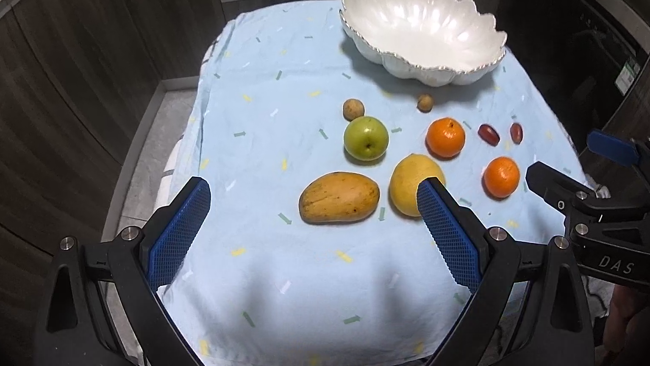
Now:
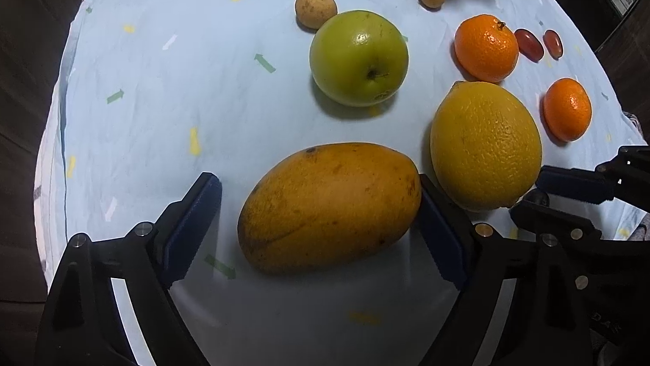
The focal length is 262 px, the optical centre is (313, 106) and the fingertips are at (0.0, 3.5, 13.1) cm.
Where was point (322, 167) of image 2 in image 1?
[337, 178]
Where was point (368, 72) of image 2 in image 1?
[366, 145]
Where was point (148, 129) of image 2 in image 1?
[259, 155]
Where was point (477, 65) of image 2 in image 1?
[434, 146]
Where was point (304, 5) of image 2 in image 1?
[347, 107]
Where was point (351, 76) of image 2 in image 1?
[359, 146]
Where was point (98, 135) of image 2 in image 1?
[226, 152]
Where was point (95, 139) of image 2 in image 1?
[224, 153]
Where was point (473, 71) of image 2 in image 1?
[432, 149]
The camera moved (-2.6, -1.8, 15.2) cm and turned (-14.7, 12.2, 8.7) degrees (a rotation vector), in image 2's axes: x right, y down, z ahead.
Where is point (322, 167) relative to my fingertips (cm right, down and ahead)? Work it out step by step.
Same point in image 1: (337, 178)
Lens distortion: small
Without the rotation = (337, 178) rotated by (14.7, -12.2, -8.7) degrees = (286, 109)
Shift in y = 109 − 167 = -58 px
Pixels from centre = 109 − 106 = 3 px
Depth = (focal length × move down − pixels from centre × move ahead) ÷ shift = (262 × (-1.8) − 3 × 15.2) ÷ (-58) = (-471.6 − 45.6) ÷ (-58) = -517.2 ÷ (-58) = 8.9 cm
Right of the camera = (x − centre x) × depth ÷ focal length = (322 − 313) × 8.9 ÷ 262 = 0.3 cm
Down from the camera = (y − centre y) × depth ÷ focal length = (167 − 106) × 8.9 ÷ 262 = 2.1 cm
Offset = (right, down, depth) − fingertips = (0.3, 2.1, 8.9) − (0.0, 3.5, 13.1) = (0.3, -1.4, -4.2) cm
Between the fingers? no
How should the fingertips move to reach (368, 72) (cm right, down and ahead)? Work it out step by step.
Same point in image 1: (366, 145)
Lens distortion: small
Without the rotation = (366, 145) rotated by (14.7, -12.2, -8.7) degrees = (309, 73)
Shift in x = 309 − 368 = -59 px
Pixels from centre = 309 − 313 = -4 px
Depth = (focal length × move right − pixels from centre × move ahead) ÷ shift = (262 × (-2.6) − (-4) × 15.2) ÷ (-59) = (-681.2 − (-60.8)) ÷ (-59) = -620.4 ÷ (-59) = 10.5 cm
Right of the camera = (x − centre x) × depth ÷ focal length = (368 − 313) × 10.5 ÷ 262 = 2.2 cm
Down from the camera = (y − centre y) × depth ÷ focal length = (72 − 106) × 10.5 ÷ 262 = -1.4 cm
Offset = (right, down, depth) − fingertips = (2.2, -1.4, 10.5) − (0.0, 3.5, 13.1) = (2.2, -4.9, -2.6) cm
Between the fingers? no
